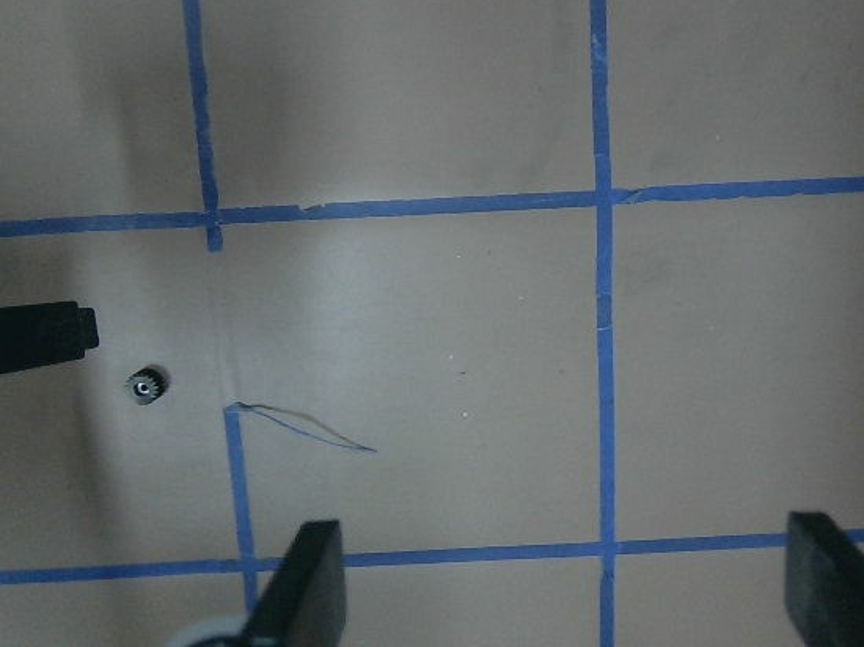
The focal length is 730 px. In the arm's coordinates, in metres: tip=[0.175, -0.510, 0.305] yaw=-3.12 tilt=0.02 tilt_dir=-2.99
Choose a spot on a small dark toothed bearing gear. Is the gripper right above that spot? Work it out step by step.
Small dark toothed bearing gear: at (148, 383)
Spot straight below the gripper: (518, 307)
Offset right in the image ≈ -0.237 m
Offset up in the image ≈ -0.042 m
Image right, in the arm's axes = (cos(yaw), sin(yaw)) = (cos(-3.12), sin(-3.12)) = (-1.000, -0.022)
Image up, in the arm's axes = (-sin(yaw), cos(yaw)) = (0.022, -1.000)
Move = offset right × image right + offset up × image up = -0.237 × (-1.000, -0.022) + (-0.042) × (0.022, -1.000) = (0.236, 0.047) m
New position = tip + move = (0.175, -0.510) + (0.236, 0.047) = (0.411, -0.463) m
Distance to move = √(0.236² + 0.047²) = 0.241 m
Lined up (within 0.02 m)? 0.241 ≥ 0.02, so no
